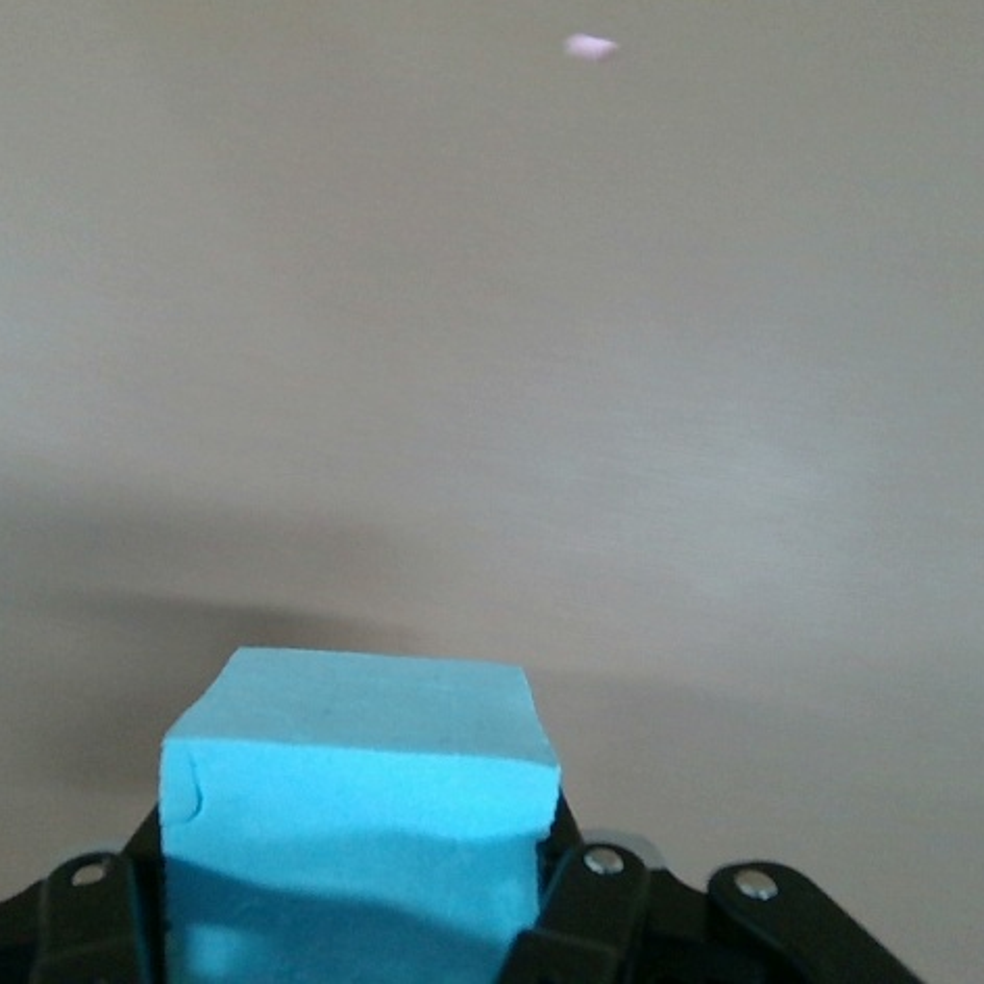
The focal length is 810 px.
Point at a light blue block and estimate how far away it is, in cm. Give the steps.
Position in the image: (359, 801)
Edges: (159, 816), (551, 816)
Size in the image = 551 − 159 = 392 px
Physical size ≈ 5.9 cm
Distance from the camera = focal length × physical size / size in the image = 810 × 5.9 / 392 = 12.2 cm
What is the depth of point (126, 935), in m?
0.094
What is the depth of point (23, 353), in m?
0.282
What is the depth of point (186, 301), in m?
0.284
